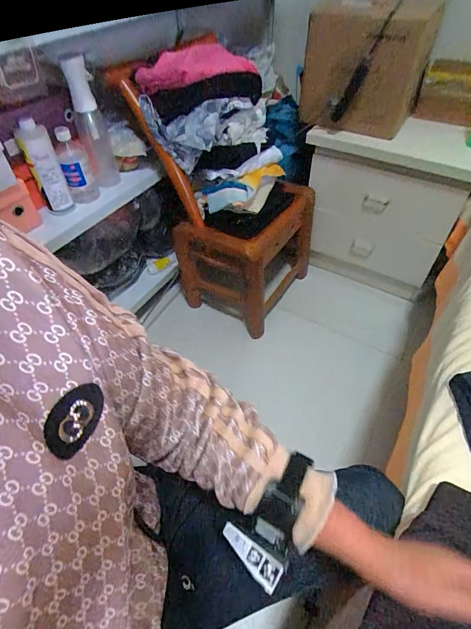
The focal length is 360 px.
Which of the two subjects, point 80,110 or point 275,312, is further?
point 275,312

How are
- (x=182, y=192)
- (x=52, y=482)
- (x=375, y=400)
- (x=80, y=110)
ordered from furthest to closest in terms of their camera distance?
1. (x=375, y=400)
2. (x=182, y=192)
3. (x=80, y=110)
4. (x=52, y=482)

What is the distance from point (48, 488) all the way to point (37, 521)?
14 mm

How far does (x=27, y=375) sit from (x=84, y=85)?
2.605ft

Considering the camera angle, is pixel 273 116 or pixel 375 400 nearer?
pixel 375 400

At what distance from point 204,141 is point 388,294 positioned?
32.09 inches

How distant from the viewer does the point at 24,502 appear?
0.158m

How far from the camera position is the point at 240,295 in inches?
43.70

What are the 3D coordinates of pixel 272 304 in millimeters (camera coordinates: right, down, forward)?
(142, -39, 1374)

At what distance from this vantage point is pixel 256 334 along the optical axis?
1180 millimetres

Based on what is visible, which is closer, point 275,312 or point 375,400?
point 375,400

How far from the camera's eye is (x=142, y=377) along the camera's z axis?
10.60 inches

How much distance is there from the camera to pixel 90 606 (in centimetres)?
19.4

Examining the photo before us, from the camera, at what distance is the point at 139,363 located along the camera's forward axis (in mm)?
270

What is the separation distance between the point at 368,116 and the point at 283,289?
2.196 ft

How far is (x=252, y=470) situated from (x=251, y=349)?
2.941 feet

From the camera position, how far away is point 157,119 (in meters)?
0.791

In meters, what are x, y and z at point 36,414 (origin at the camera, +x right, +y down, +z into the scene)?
(-0.097, 0.049, 0.175)

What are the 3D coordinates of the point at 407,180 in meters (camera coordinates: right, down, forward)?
(0.467, -0.362, 0.971)

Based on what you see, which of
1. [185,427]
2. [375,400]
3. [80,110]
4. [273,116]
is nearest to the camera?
[185,427]

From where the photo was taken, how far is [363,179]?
1.002 metres

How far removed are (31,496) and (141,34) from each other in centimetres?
90.1

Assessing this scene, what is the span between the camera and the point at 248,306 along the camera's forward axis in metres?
1.126
